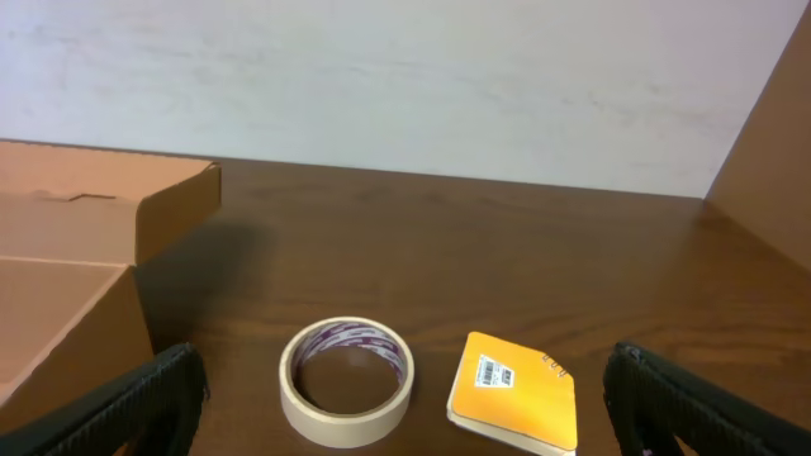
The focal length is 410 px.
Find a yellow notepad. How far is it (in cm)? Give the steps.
Pixel: (515, 393)
Edges: (455, 376), (575, 414)
Size in the image = sqrt((575 - 455)**2 + (414 - 376)**2) = 126 px
Real size ~ 8.2 cm
Depth = focal length * real size / size in the image = 410 * 8.2 / 126 = 26.7 cm
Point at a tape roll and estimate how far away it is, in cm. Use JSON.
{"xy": [347, 378], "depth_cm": 29.5}
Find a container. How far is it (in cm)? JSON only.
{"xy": [70, 298], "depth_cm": 23.1}
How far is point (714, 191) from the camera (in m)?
0.65
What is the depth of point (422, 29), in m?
0.53
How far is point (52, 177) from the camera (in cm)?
31.7
